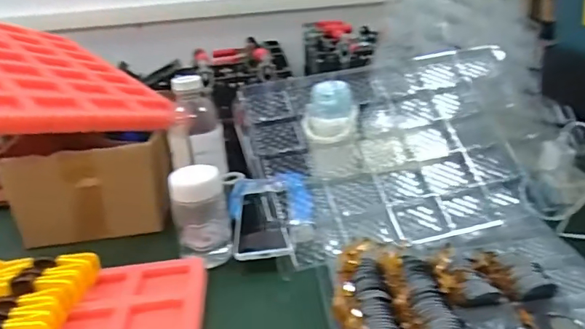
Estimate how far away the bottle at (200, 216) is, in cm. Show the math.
Edge pixels: (190, 165), (211, 268)
True size ≈ 14.4 cm
Size in pixels = √((211 - 190)² + (268 - 165)²) = 105 px
Focal length ≈ 480 px
Depth = focal length × true size / size in pixels = 480 × 14.4 / 105 = 65.8 cm
